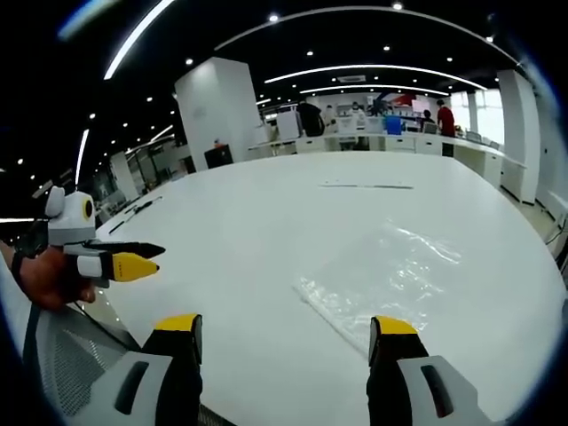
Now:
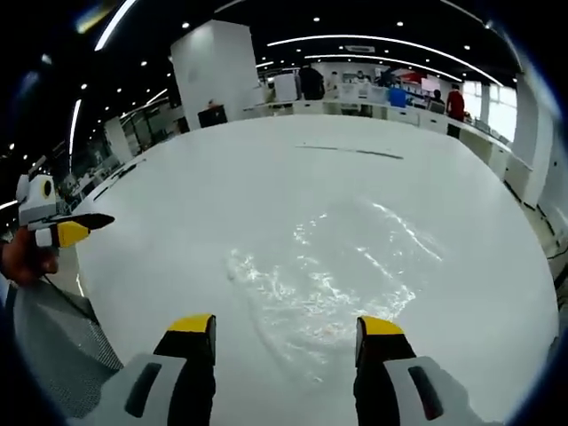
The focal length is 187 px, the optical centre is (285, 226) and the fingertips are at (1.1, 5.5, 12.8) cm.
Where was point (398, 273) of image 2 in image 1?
[426, 284]
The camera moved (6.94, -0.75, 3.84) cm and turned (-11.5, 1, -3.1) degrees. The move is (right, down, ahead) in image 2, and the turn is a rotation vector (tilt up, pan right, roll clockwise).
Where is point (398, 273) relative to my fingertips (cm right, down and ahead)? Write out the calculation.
In image 1: (426, 284)
Lens distortion: too large to triangulate
Depth by eye ≈ 16.7 cm
Right of the camera ≈ 12.0 cm
Down from the camera ≈ 5.0 cm
Offset = (right, down, depth) − fingertips = (12.0, 5.0, 16.7) − (1.1, 5.5, 12.8) = (10.9, -0.5, 3.9) cm
Between the fingers? no
